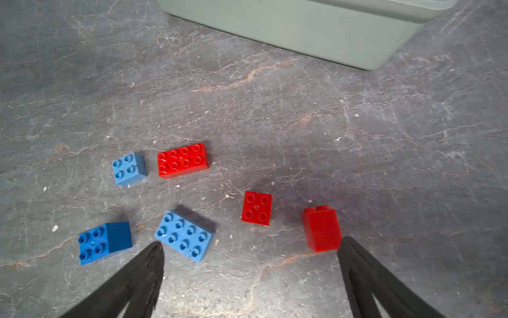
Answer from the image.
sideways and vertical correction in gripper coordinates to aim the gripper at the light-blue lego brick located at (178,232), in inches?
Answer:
Move 3.4 inches left and 3.4 inches down.
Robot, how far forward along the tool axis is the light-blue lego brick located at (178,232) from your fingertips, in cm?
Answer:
I'd say 9.0 centimeters.
